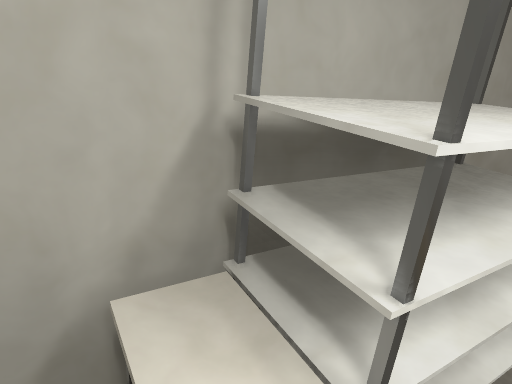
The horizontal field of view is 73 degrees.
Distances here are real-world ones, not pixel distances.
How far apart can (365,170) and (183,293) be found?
1592 millimetres

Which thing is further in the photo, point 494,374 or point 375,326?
point 494,374

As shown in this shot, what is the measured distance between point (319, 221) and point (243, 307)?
19.57 inches

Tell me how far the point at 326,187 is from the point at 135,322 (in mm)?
1113

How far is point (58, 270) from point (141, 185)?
54.0cm

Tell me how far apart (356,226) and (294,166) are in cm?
80.4

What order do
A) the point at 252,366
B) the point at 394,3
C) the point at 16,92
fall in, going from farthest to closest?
the point at 394,3, the point at 16,92, the point at 252,366

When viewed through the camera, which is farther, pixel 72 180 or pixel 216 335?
pixel 72 180

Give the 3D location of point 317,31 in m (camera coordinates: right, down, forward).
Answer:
(0.336, -0.877, 1.874)

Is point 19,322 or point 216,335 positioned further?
point 19,322

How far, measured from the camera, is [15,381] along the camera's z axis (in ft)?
5.46

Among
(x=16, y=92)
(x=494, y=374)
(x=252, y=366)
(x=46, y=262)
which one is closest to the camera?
(x=252, y=366)

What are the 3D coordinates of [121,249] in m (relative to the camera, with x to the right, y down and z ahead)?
(-0.673, 0.288, 1.715)

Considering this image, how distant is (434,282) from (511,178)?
1807 mm

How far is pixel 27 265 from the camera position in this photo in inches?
59.49

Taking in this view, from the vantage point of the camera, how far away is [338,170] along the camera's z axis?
7.677 feet

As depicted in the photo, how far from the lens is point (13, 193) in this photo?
1.39 m

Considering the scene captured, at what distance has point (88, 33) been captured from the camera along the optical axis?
1336 mm

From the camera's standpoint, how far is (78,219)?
1.56m

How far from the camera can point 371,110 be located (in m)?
1.35

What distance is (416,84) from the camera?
8.055 feet

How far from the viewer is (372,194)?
178.5 cm

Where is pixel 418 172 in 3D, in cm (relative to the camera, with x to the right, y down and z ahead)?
(108.4, -13.0, 228.7)
